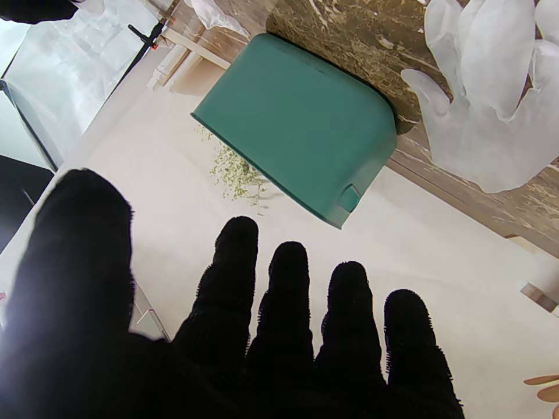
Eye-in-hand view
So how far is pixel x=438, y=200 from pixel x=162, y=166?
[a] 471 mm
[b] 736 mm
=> b
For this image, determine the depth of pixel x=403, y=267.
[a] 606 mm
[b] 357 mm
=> a
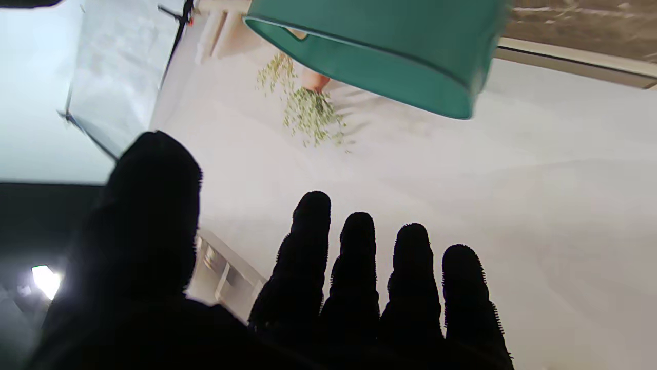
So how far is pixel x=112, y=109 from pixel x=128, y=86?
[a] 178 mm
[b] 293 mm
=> b
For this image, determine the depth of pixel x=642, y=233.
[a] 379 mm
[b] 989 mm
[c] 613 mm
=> a
